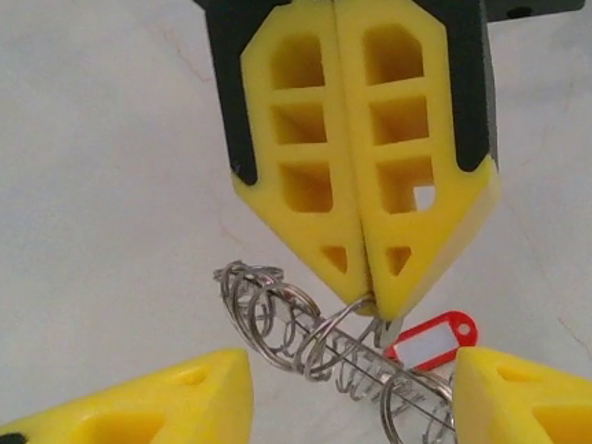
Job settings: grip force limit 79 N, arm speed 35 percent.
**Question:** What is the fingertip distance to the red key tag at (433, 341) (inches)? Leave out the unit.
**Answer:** 7.3

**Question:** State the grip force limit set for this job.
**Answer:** The grip force limit is 79 N.

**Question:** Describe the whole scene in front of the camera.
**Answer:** A yellow and black gripper reaches down from the top of the view, with its closed tips at a tangle of coiled metal wire and rings on a pale surface. A red tag with a white label lies beside the metal, and two more yellow finger tips show at the bottom corners.

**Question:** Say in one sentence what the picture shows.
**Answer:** Yellow gripper fingers are around a bundle of silvery coils and rings, with a red-framed tag next to it on a pale surface.

